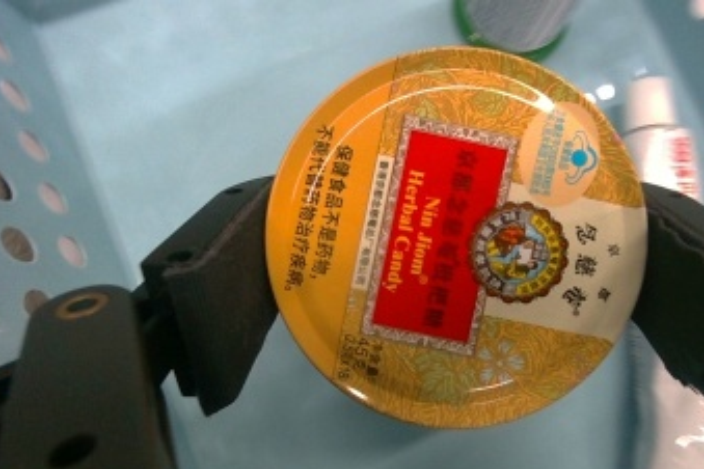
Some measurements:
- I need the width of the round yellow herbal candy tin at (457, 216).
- Approx. 6.3 centimeters.
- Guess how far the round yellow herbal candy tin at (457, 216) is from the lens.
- Approx. 7.4 centimeters.
